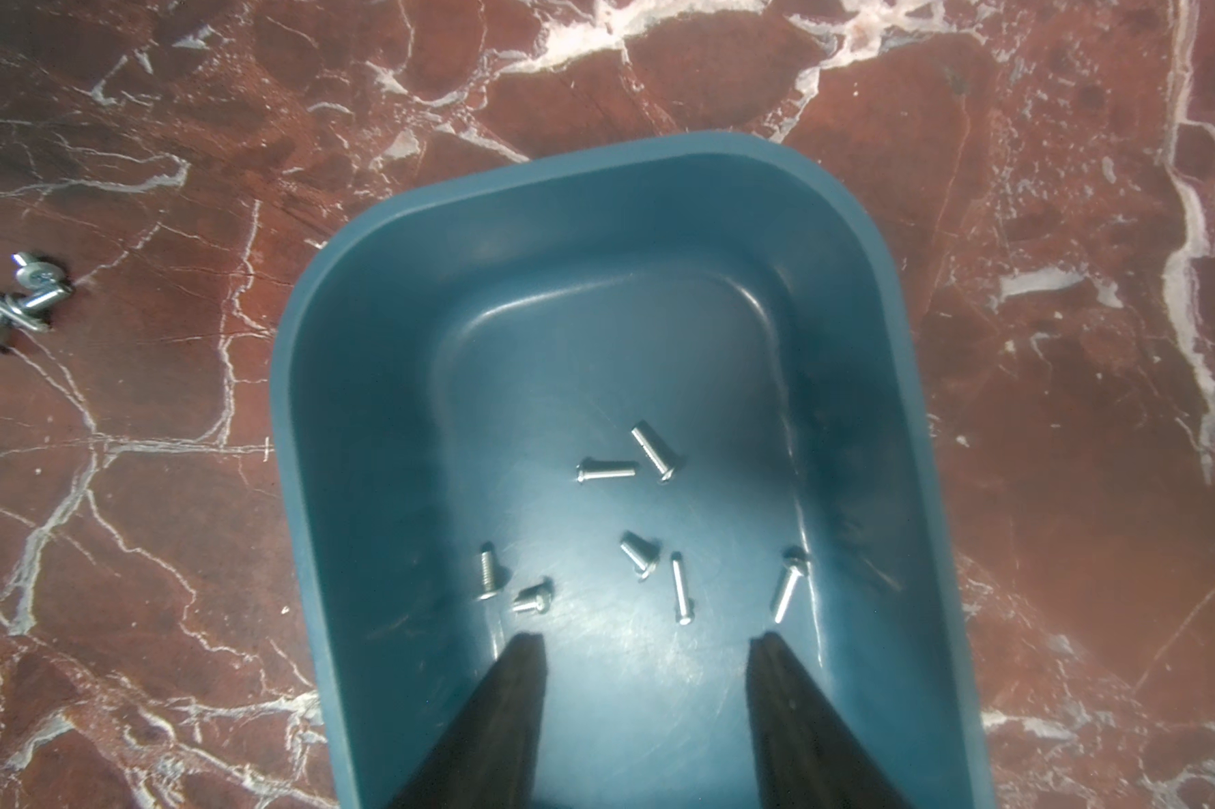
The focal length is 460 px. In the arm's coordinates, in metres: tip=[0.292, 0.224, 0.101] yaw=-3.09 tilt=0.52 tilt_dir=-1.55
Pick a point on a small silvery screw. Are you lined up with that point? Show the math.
Small silvery screw: at (676, 557)
Going straight down, the gripper lands at: (644, 544)
Gap right in the picture ≈ 0.013 m
Gap up in the picture ≈ -0.005 m
Picture right, in the arm's axes = (cos(yaw), sin(yaw)) = (cos(-3.09), sin(-3.09)) = (-0.999, -0.052)
Picture up, in the arm's axes = (-sin(yaw), cos(yaw)) = (0.052, -0.999)
Move = gap right × picture right + gap up × picture up = 0.013 × (-0.999, -0.052) + (-0.005) × (0.052, -0.999) = (-0.013, 0.004) m
Target = tip + move = (0.292, 0.224) + (-0.013, 0.004) = (0.279, 0.228) m
Distance to move = √((-0.013)² + 0.004²) = 0.014 m
Lined up (within 0.02 m)? 0.014 < 0.02, so yes
